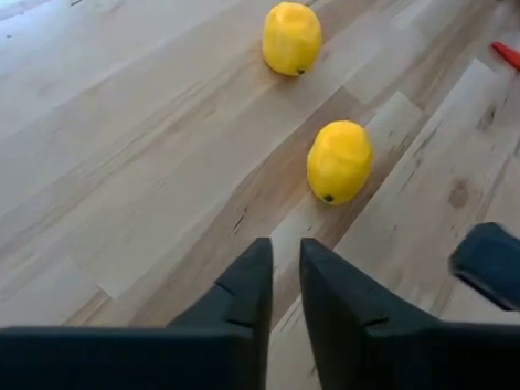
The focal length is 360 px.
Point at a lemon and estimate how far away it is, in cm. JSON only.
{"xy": [340, 154], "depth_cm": 25.6}
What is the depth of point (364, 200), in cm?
30.2
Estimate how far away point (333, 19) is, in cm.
38.6
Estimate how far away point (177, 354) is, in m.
0.04
